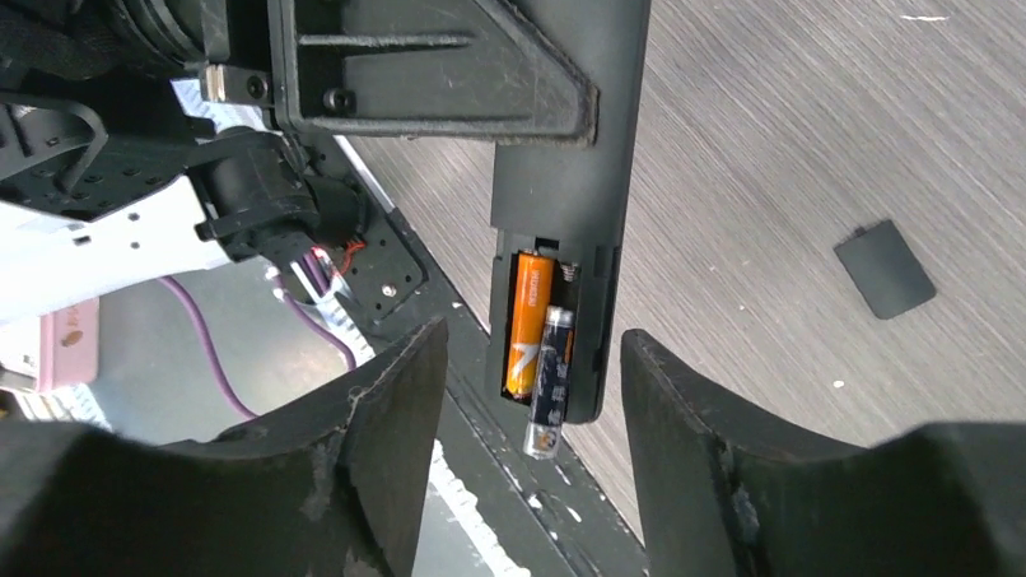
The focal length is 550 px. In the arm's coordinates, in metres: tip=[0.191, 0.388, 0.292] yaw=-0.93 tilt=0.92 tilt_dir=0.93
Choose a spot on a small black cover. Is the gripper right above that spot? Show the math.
Small black cover: pixel (882, 265)
Where the gripper would land: (542, 331)
Gap right in the picture ≈ 0.138 m
Gap up in the picture ≈ 0.019 m
Picture right, in the arm's axes = (cos(yaw), sin(yaw)) = (cos(-0.93), sin(-0.93)) = (0.598, -0.802)
Picture up, in the arm's axes = (-sin(yaw), cos(yaw)) = (0.802, 0.598)
Move = gap right × picture right + gap up × picture up = 0.138 × (0.598, -0.802) + 0.019 × (0.802, 0.598) = (0.098, -0.099) m
Target = tip + move = (0.191, 0.388) + (0.098, -0.099) = (0.289, 0.289) m
Distance to move = √(0.098² + (-0.099)²) = 0.139 m
Lined up (within 0.02 m)? 0.139 ≥ 0.02, so no
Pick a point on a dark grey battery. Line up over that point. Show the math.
Dark grey battery: pixel (556, 344)
Where the gripper would land: (542, 331)
Gap right in the picture ≈ 0.005 m
Gap up in the picture ≈ -0.004 m
Picture right, in the arm's axes = (cos(yaw), sin(yaw)) = (cos(-0.93), sin(-0.93)) = (0.598, -0.802)
Picture up, in the arm's axes = (-sin(yaw), cos(yaw)) = (0.802, 0.598)
Move = gap right × picture right + gap up × picture up = 0.005 × (0.598, -0.802) + (-0.004) × (0.802, 0.598) = (0.000, -0.006) m
Target = tip + move = (0.191, 0.388) + (0.000, -0.006) = (0.191, 0.382) m
Distance to move = √(0.000² + (-0.006)²) = 0.006 m
Lined up already (within 0.02 m)? 0.006 < 0.02, so yes
